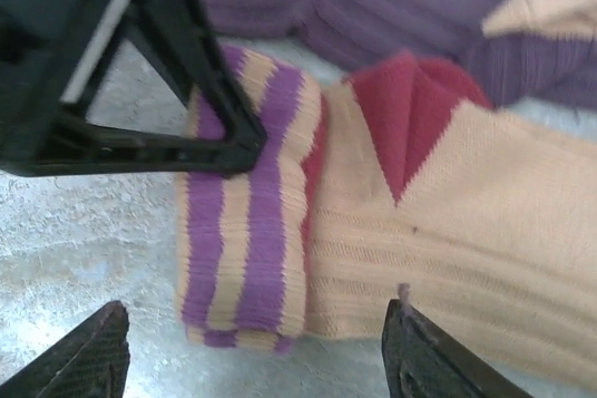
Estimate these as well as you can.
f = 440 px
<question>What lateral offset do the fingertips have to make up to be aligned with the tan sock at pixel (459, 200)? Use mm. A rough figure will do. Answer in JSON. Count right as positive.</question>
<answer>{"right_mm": 68}</answer>
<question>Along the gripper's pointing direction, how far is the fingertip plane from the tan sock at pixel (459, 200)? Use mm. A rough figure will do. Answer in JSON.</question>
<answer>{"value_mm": 56}</answer>
